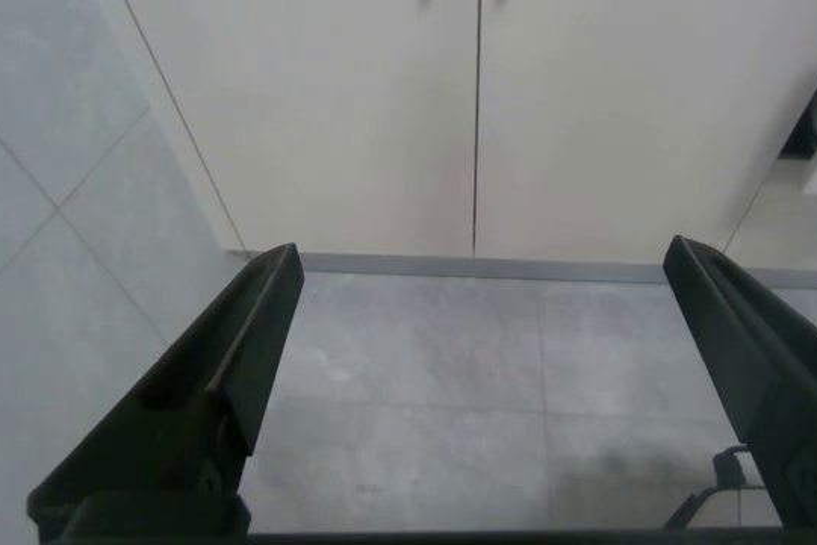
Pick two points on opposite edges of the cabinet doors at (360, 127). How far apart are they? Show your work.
Physical size: about 41.0 cm
Edge pixels: (188, 127), (474, 127)
Size in pixels = 474 - 188 = 286 px
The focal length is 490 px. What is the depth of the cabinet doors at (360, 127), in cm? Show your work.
Depth = focal length * physical size / size in pixels = 490 * 41.0 / 286 = 70.2 cm
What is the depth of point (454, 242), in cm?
85.5
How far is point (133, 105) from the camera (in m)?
0.63
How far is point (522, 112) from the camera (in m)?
0.65
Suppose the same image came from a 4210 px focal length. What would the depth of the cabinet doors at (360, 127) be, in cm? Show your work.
Depth = focal length * physical size / size in pixels = 4210 * 41.0 / 286 = 603.5 cm
